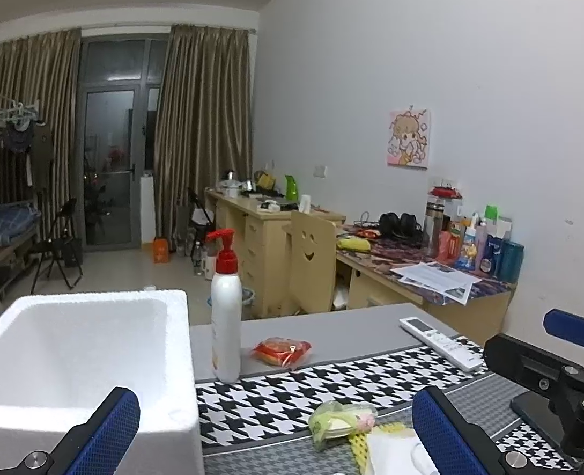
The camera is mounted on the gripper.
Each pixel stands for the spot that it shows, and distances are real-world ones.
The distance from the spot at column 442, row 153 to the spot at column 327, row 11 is 1.65 meters.
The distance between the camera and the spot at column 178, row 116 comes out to 3.38 meters.
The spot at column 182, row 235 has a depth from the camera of 3.37 meters.
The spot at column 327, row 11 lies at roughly 2.16 meters from the camera.
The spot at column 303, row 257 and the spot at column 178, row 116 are 2.81 meters apart.
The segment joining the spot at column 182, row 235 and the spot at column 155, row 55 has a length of 2.22 meters.
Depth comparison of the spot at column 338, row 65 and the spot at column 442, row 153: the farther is the spot at column 338, row 65.
